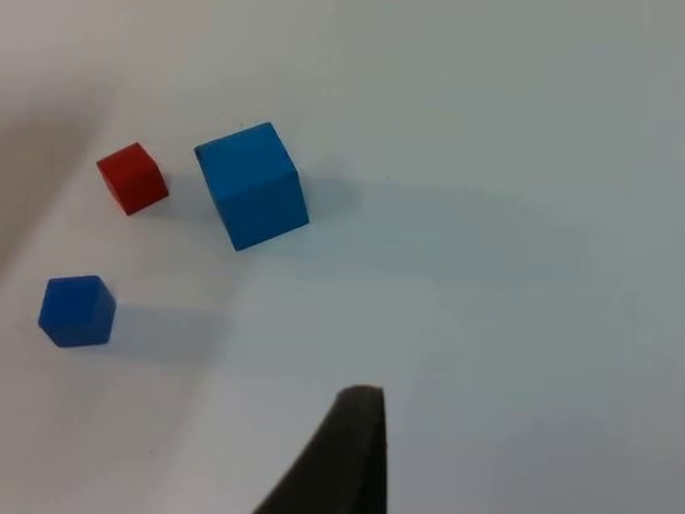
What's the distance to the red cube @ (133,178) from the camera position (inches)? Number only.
19.7
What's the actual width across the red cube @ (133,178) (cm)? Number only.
3.2
